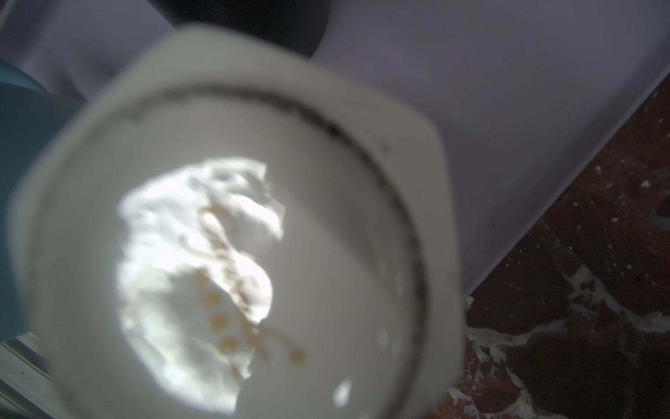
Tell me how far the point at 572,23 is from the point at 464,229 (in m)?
0.12

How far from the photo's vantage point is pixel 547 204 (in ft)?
0.41

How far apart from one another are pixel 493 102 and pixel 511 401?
0.579 feet

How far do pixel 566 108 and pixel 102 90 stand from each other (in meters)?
0.25

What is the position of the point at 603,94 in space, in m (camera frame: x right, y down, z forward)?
(0.152, -0.060, 0.129)

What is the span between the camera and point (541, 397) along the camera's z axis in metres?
0.15

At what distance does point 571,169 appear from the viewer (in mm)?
126

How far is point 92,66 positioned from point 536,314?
0.29 meters

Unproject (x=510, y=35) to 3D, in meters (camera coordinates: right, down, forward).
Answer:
(0.099, -0.088, 0.126)

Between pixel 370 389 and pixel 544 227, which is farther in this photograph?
pixel 544 227

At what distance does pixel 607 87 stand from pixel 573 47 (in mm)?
28

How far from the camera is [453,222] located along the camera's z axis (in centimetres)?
13.8

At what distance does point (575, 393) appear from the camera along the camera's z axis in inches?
6.02

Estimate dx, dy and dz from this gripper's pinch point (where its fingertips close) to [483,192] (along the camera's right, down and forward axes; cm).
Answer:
(9.2, -6.1, 4.1)

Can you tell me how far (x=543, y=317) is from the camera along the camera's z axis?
14.7 cm

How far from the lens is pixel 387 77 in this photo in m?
0.13

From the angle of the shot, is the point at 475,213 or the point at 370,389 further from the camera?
the point at 475,213

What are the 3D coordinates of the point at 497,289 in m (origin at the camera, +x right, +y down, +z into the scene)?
(0.106, 0.045, 0.145)

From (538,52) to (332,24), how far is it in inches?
4.42

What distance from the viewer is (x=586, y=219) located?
14.0cm

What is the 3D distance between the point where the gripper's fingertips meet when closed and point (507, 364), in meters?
0.14

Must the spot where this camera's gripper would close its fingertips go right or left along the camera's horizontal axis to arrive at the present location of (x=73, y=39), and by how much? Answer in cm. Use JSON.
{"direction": "left", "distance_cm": 13.5}

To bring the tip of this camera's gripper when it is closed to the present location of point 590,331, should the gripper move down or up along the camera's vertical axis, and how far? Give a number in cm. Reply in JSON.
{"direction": "down", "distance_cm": 2.0}

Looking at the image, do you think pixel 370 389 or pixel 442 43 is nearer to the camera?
pixel 370 389

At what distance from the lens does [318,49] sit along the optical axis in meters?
0.13
